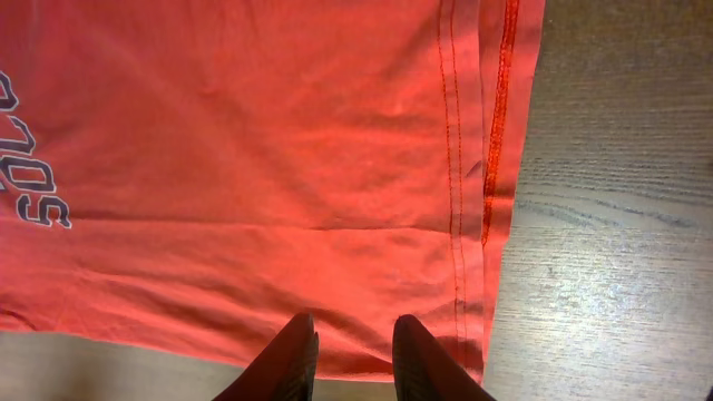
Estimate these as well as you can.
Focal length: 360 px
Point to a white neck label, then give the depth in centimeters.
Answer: There isn't a white neck label in this view.
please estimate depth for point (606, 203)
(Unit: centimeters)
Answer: I'd estimate 20.6 centimetres.
